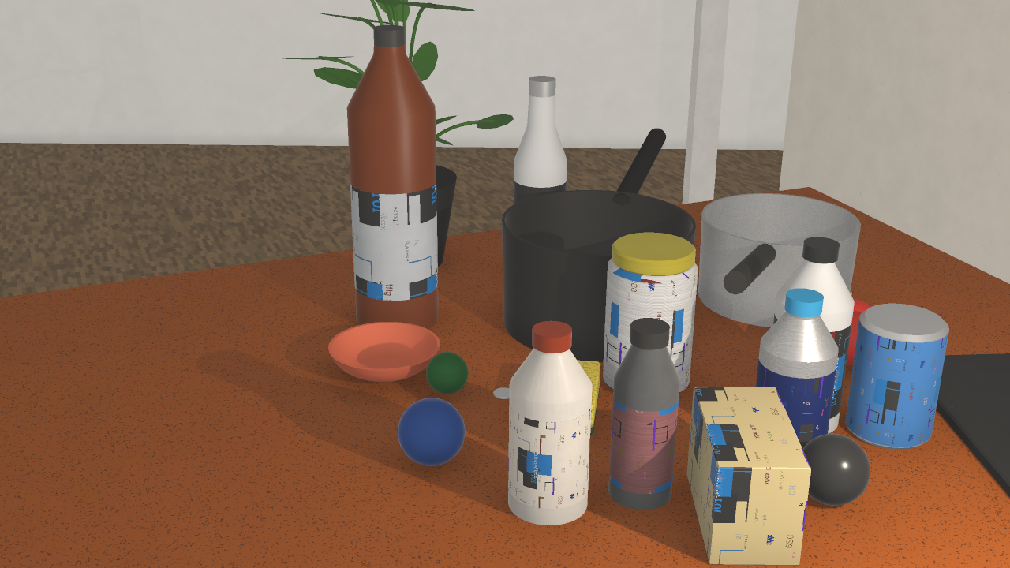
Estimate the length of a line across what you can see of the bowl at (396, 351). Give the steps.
Real size ≈ 10.5 cm
Edges: (329, 351), (437, 351)
Apparent size = 437 − 329 = 108 px
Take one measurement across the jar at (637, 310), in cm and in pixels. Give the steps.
Real size ≈ 8.0 cm
Edges: (606, 309), (693, 313)
Apparent size = √((693 − 606)² + (313 − 309)²) = 87 px
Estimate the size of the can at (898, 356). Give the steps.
Real size ≈ 12.6 cm
Edges: (883, 448), (907, 304)
Apparent size = √((907 − 883)² + (448 − 304)²) = 146 px
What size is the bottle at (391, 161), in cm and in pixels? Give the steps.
Real size ≈ 30.0 cm
Edges: (389, 24), (395, 321)
Apparent size = √((395 − 389)² + (321 − 24)²) = 297 px
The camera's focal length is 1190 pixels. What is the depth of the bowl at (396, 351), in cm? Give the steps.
Distance = focal length × real size ÷ apparent size = 1190 × 10.5 ÷ 108 = 115.7 cm
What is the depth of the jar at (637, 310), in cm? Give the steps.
Distance = focal length × real size ÷ apparent size = 1190 × 8.0 ÷ 87 = 109.4 cm
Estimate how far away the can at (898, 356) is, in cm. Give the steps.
Distance = focal length × real size ÷ apparent size = 1190 × 12.6 ÷ 146 = 102.7 cm
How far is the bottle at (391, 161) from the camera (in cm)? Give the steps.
Distance = focal length × real size ÷ apparent size = 1190 × 30.0 ÷ 297 = 120.2 cm
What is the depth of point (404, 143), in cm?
116.6
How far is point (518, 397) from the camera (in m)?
0.900
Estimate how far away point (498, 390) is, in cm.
113.1
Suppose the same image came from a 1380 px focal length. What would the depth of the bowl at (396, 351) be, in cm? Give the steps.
Distance = focal length × real size ÷ apparent size = 1380 × 10.5 ÷ 108 = 134.2 cm
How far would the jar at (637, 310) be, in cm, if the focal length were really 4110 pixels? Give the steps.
Distance = focal length × real size ÷ apparent size = 4110 × 8.0 ÷ 87 = 377.9 cm
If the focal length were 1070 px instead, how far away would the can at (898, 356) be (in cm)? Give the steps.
Distance = focal length × real size ÷ apparent size = 1070 × 12.6 ÷ 146 = 92.3 cm
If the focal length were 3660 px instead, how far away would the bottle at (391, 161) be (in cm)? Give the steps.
Distance = focal length × real size ÷ apparent size = 3660 × 30.0 ÷ 297 = 369.7 cm
